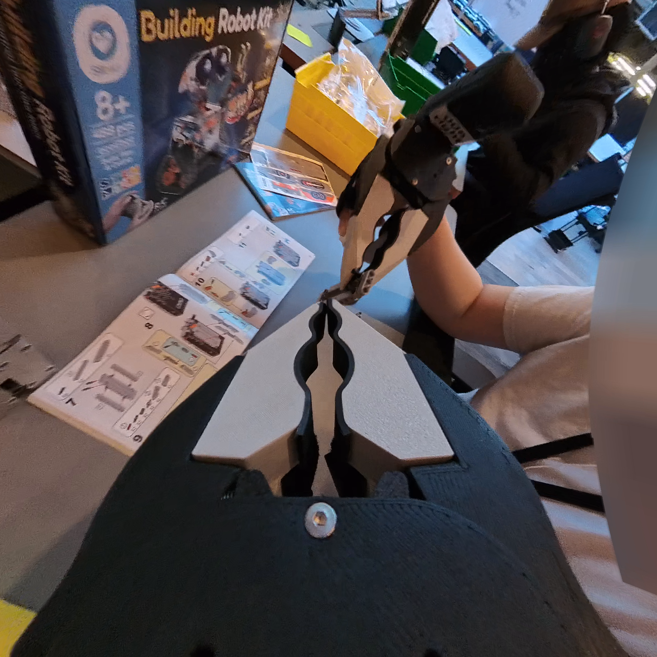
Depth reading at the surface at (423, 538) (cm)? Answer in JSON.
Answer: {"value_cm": 4.8}
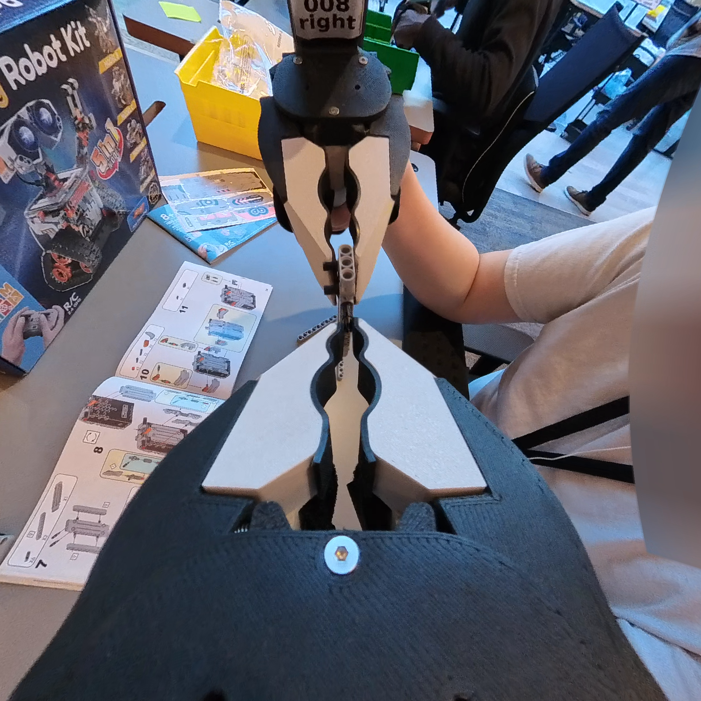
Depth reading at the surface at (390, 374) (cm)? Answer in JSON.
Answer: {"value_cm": 9.8}
